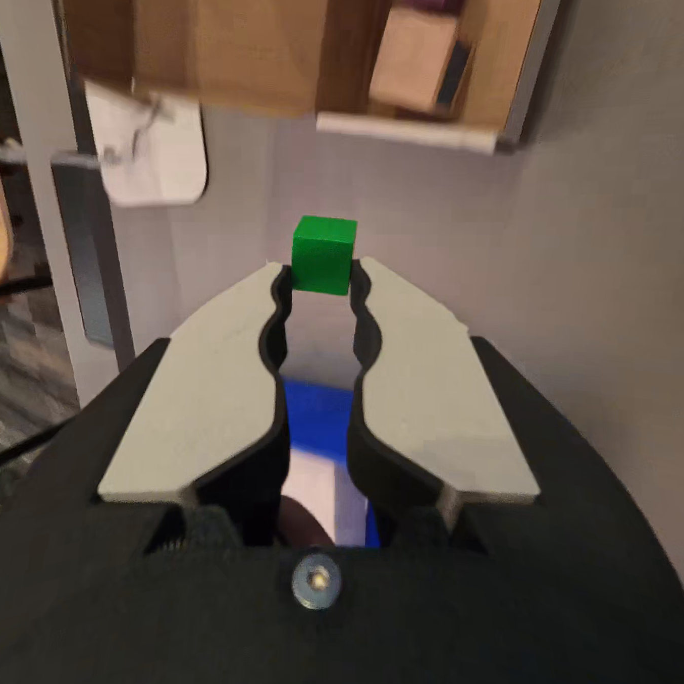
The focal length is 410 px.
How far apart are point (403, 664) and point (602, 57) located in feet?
0.87

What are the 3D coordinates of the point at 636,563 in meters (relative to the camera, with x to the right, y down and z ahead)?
(0.039, 0.028, 0.060)

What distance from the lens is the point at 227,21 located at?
195mm

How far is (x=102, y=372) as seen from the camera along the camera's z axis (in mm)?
578

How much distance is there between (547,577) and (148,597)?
0.163 feet

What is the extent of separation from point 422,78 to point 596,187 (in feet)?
0.36

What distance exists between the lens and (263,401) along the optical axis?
0.08 m

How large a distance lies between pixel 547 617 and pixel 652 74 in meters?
0.25

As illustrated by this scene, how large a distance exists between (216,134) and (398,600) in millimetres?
371

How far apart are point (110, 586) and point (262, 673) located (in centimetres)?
2.1

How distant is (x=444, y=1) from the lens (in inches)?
7.74

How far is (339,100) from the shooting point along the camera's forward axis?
0.24 metres

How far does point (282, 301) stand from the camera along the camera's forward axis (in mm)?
119

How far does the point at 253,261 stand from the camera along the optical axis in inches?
14.23

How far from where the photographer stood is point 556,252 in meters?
0.24

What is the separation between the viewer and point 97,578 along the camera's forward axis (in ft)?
0.18

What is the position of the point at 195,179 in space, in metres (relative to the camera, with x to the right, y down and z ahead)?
(-0.138, -0.156, 0.356)

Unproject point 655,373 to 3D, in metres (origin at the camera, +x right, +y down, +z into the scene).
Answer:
(0.174, 0.014, 0.241)
